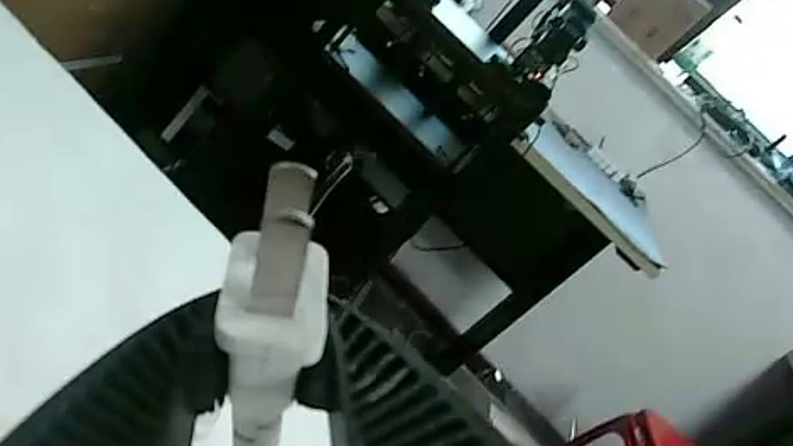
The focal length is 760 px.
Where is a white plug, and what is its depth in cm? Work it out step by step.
Pixel: (274, 293)
Endpoints: (216, 325), (326, 328)
Size in the image = sqrt((326 - 216)^2 + (328 - 325)^2) = 110 px
Actual size: about 1.7 cm
Depth = focal length * actual size / size in the image = 760 * 1.7 / 110 = 11.7 cm
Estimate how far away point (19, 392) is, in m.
0.343
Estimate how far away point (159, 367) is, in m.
0.107
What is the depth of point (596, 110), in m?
2.020
